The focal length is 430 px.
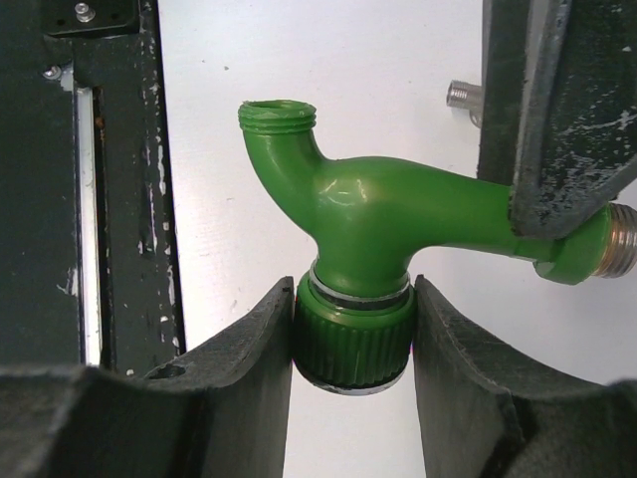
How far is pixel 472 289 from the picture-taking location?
294mm

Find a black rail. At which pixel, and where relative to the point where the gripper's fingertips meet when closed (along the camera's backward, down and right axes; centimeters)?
[125, 199], offset (-17.3, -4.5, -15.0)

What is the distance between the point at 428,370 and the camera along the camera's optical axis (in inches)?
4.47

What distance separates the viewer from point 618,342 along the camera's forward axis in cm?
27.9

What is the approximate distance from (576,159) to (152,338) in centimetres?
27.8

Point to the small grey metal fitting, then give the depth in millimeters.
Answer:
[460,95], 307 millimeters

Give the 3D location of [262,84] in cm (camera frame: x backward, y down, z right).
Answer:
(-34.3, -12.2, -4.3)

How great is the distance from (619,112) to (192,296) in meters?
0.27

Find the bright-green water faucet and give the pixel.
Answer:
(374, 213)

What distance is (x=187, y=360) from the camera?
0.279ft

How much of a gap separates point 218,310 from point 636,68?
26.9cm

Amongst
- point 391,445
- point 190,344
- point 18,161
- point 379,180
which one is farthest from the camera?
point 18,161

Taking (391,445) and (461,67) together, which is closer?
(391,445)

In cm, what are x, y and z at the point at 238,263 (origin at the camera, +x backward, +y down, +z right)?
(-30.7, 1.7, -5.5)

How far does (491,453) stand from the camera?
0.06 metres

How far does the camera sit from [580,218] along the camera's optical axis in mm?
95

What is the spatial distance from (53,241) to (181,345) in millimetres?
118

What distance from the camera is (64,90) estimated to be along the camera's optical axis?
34.5cm

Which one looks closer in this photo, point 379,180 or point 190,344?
point 379,180

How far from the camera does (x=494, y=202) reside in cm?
10.8
